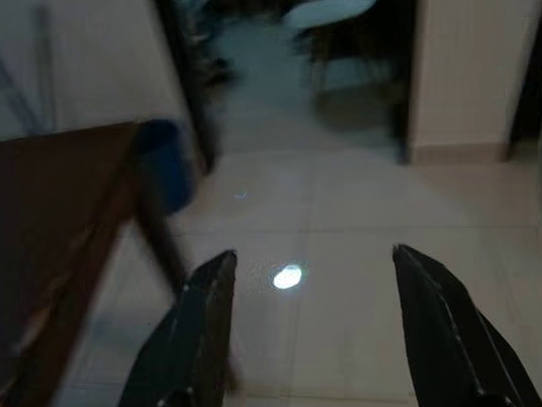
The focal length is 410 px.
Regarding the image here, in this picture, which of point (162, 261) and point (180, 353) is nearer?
point (180, 353)

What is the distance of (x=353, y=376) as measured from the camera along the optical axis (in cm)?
87.4

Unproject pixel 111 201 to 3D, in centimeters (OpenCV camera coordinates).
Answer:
(-17.3, -0.1, 45.4)

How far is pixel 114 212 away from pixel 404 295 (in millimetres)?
410

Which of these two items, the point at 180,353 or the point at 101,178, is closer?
the point at 180,353

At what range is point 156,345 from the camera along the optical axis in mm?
75

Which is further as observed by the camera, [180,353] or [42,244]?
[42,244]

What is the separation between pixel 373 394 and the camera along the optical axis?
0.844m

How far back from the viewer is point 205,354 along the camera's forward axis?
7.5 cm

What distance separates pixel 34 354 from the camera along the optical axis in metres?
0.303

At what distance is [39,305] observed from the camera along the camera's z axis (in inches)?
12.97

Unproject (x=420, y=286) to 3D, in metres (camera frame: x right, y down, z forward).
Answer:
(0.033, 0.018, 0.090)

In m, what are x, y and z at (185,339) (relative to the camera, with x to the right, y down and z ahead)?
(-0.016, 0.025, 0.075)

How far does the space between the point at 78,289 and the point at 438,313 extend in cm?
35.8

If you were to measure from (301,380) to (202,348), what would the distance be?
89.2 cm

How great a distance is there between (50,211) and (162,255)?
21.9cm

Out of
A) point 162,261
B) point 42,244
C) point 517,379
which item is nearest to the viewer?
point 517,379

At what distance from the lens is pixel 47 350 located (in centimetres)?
31.6

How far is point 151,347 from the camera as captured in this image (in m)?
0.076

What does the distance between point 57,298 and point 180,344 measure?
312 millimetres

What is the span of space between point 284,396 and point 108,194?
62.8 cm

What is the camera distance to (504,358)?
0.229 feet

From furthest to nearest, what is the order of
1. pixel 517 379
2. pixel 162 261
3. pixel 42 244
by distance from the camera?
pixel 162 261
pixel 42 244
pixel 517 379
